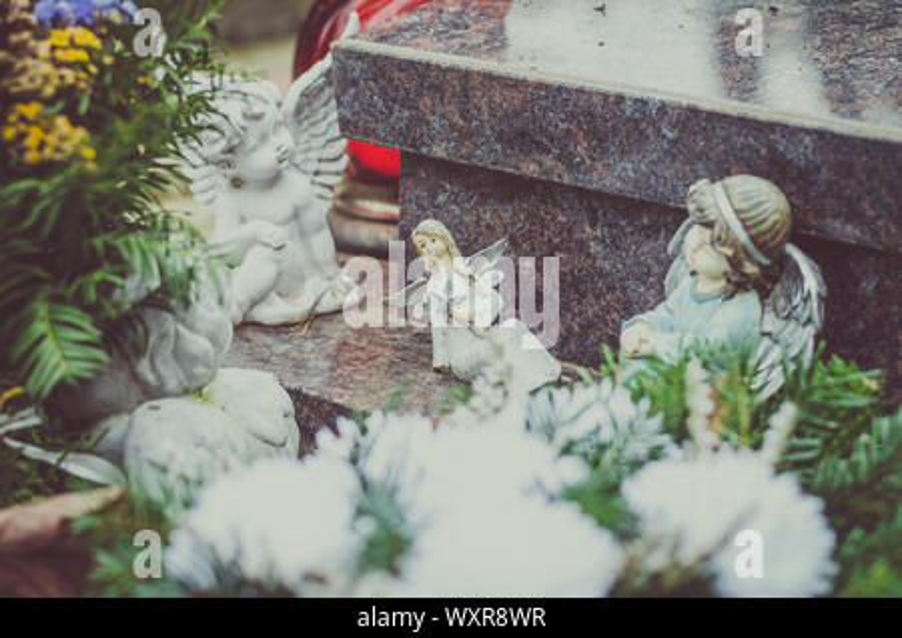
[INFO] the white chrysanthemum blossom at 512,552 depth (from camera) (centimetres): 69.7
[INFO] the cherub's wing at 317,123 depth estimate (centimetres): 107.6
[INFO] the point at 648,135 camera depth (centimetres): 94.5
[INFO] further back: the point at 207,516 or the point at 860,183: point at 860,183
